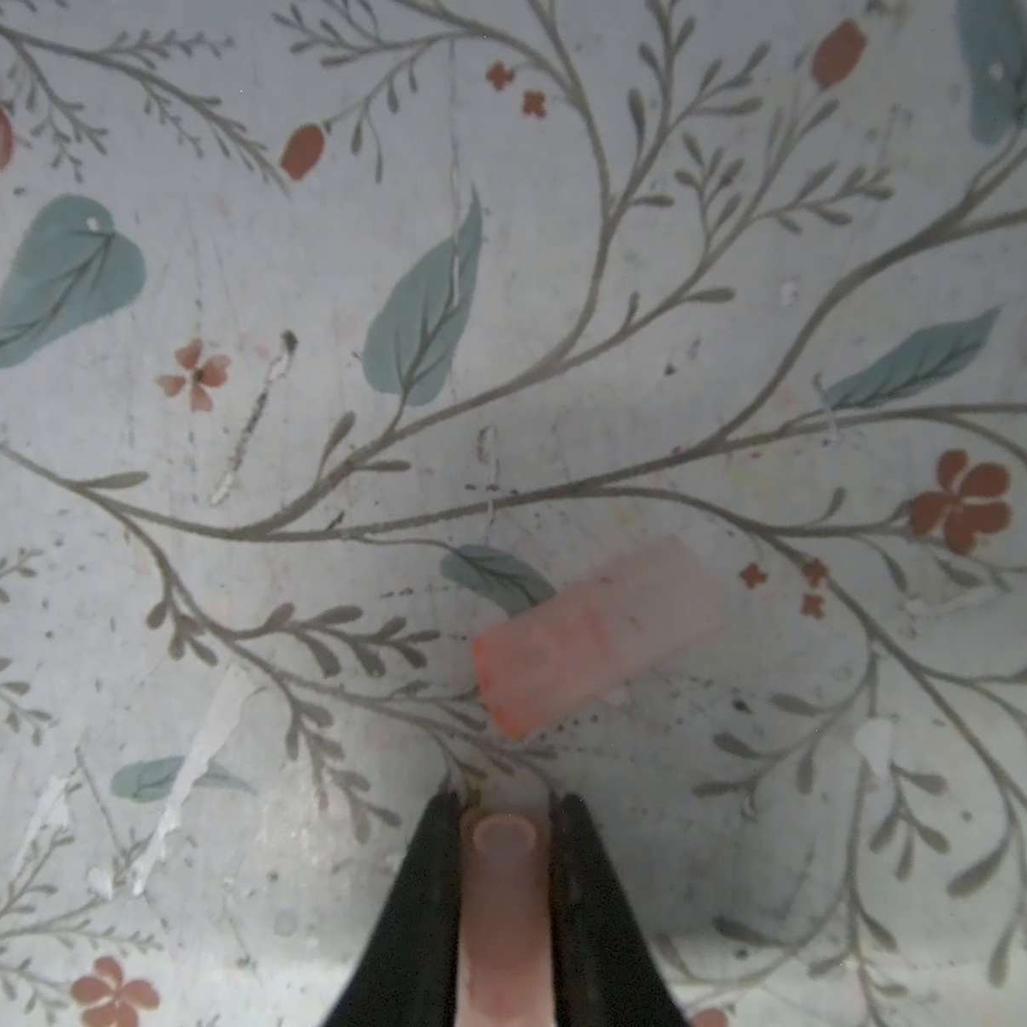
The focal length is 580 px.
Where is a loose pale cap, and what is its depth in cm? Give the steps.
Position in the image: (593, 636)
Endpoints: (482, 698), (710, 571)
Span in pixels = sqrt((710 - 482)^2 + (698 - 571)^2) = 261 px
Physical span ≈ 4.1 cm
Depth = focal length * physical span / span in pixels = 580 * 4.1 / 261 = 9.1 cm
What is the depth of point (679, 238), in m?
0.091
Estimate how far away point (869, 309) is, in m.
0.090
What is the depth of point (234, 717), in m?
0.097
